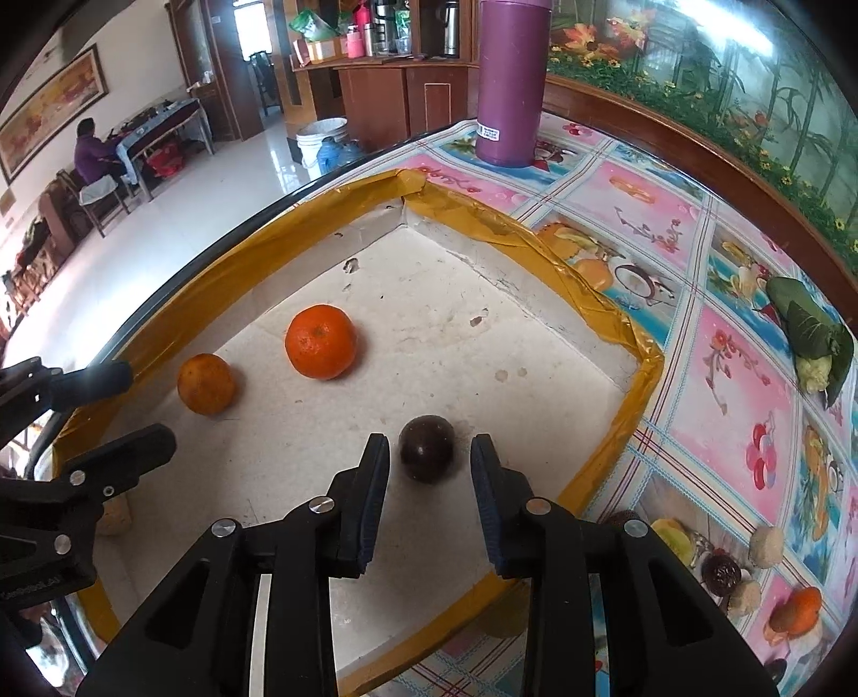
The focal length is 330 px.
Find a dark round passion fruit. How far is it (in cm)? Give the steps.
Pixel: (428, 448)
Opposite edges: (398, 449), (456, 449)
Span in pixels = 456 - 398 = 58 px
Real span ≈ 2.2 cm
Depth = focal length * real span / span in pixels = 330 * 2.2 / 58 = 12.5 cm
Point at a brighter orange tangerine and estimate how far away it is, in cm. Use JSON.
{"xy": [320, 341], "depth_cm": 14.2}
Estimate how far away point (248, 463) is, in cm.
13.8
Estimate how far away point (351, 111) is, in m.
1.20
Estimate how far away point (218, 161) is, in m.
2.26
